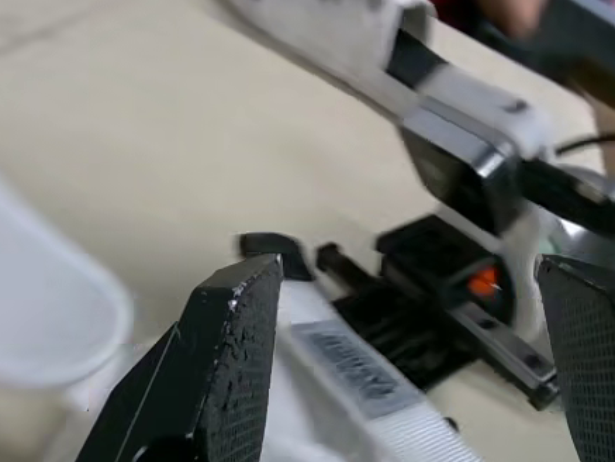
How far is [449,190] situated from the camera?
19.0 centimetres

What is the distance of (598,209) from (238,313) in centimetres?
12.9

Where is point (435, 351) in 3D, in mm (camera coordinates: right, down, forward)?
(48, 45, 205)

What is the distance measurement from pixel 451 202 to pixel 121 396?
15.1 centimetres

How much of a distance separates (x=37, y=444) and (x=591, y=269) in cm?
16.8

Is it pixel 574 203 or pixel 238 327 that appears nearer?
pixel 238 327

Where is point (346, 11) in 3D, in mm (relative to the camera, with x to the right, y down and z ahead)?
(28, -157, 395)

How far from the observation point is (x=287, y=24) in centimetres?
41.3

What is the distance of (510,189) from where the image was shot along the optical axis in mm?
173

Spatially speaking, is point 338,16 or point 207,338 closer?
point 207,338

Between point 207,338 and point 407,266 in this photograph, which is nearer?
point 207,338

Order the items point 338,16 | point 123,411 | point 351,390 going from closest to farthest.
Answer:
1. point 123,411
2. point 351,390
3. point 338,16

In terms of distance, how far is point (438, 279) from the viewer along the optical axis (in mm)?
192

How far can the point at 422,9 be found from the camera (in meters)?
0.43

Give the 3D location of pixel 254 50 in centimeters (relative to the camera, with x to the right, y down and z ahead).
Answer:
(-3.9, -13.2, 40.9)

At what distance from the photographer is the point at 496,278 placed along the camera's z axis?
20.1cm

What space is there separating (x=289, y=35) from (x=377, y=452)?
34.7 centimetres

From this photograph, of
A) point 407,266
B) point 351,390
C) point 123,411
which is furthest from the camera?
point 407,266

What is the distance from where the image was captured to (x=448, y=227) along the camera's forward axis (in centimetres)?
21.1

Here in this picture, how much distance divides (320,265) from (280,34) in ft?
0.77

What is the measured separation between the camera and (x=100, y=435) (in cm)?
6.3

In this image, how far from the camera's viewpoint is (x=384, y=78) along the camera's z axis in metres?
0.40

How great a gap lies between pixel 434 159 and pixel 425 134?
0.033 ft
